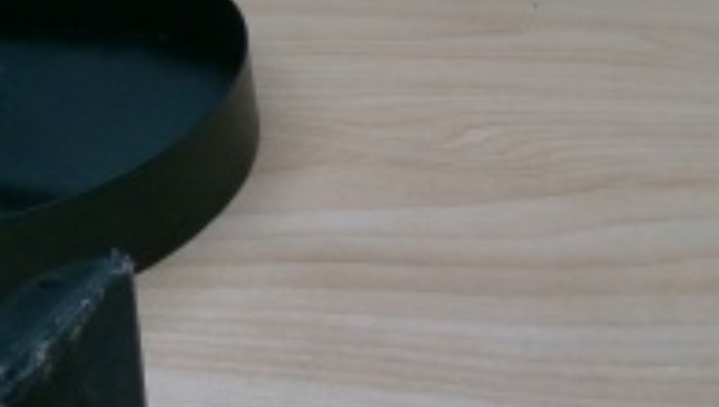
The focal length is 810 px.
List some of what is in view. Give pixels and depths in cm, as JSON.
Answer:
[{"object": "tray", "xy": [213, 179], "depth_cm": 21.7}]

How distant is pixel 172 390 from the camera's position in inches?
6.91

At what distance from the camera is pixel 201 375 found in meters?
0.179

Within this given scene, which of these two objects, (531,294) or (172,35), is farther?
(172,35)

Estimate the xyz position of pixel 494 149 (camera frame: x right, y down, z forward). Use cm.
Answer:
(4.1, -1.6, 24.6)

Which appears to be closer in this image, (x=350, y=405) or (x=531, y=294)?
(x=350, y=405)

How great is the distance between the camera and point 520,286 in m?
0.197

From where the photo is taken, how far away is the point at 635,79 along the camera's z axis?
0.907 feet

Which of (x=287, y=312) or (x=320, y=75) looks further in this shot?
(x=320, y=75)

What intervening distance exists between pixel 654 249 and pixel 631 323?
2.9 centimetres

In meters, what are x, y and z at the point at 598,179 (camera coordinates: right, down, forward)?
(0.069, -0.007, 0.231)

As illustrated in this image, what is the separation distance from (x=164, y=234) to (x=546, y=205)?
0.338 feet

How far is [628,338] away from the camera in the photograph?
182 millimetres

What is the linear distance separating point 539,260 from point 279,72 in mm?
127

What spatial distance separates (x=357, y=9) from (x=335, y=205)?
128 mm

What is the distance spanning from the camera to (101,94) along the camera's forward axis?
274mm

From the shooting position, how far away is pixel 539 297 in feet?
0.636

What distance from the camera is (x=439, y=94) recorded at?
27.4 centimetres
